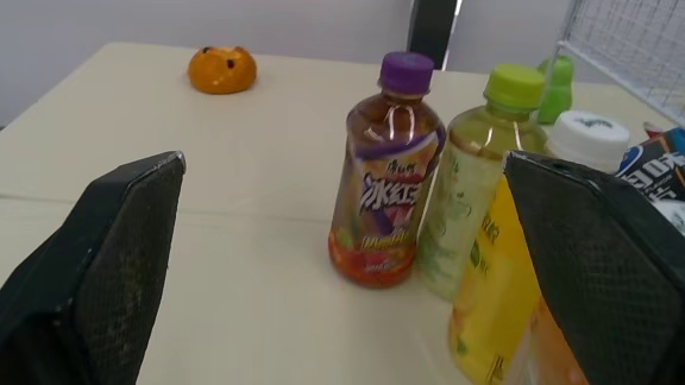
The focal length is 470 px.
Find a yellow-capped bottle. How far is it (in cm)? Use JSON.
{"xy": [496, 127], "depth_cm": 26.7}
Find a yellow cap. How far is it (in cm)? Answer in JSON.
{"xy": [514, 86], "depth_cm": 25.6}
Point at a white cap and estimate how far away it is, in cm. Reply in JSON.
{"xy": [591, 139], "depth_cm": 19.7}
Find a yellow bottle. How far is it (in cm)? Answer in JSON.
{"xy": [498, 296], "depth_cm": 23.3}
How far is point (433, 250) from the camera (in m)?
0.31
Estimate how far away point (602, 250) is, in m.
0.07
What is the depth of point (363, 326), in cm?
30.1
